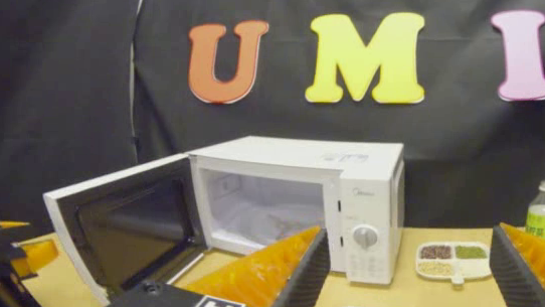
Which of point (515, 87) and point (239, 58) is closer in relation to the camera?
point (515, 87)

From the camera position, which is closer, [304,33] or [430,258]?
[430,258]

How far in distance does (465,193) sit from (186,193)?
715 mm

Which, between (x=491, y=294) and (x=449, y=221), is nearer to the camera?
(x=491, y=294)

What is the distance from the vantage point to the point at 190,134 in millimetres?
1053

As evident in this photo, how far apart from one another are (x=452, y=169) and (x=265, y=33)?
0.718 meters

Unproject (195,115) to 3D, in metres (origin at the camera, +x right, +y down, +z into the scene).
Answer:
(-0.259, -0.129, 1.037)

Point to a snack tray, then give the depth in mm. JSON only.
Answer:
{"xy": [453, 259], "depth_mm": 570}

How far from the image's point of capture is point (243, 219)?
0.802 m

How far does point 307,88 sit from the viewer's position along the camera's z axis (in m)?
0.926

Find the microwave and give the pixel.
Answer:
[316,194]

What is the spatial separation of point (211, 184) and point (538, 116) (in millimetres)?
856

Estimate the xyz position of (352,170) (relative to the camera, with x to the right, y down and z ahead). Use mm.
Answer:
(134, 34, 531)

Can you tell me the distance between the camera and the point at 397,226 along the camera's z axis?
0.624 metres

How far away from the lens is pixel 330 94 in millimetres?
897

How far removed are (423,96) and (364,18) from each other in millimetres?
309

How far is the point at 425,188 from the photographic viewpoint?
2.676 ft

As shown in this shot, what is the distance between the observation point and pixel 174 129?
105.8 cm

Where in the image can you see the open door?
(127, 224)

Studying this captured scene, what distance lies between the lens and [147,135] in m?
1.079
